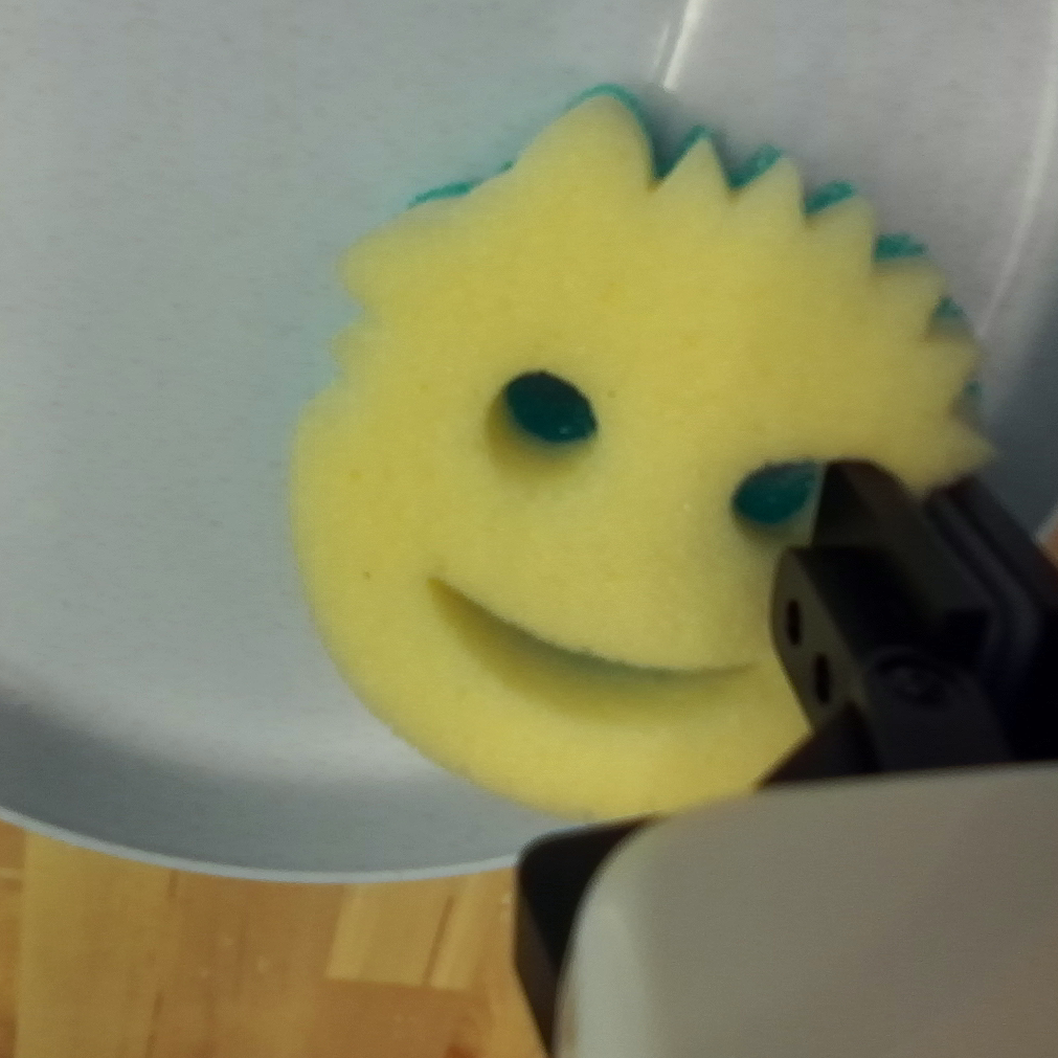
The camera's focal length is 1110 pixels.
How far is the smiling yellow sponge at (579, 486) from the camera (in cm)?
15.7
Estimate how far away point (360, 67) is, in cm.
16.5
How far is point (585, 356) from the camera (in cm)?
15.0
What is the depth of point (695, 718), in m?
0.166
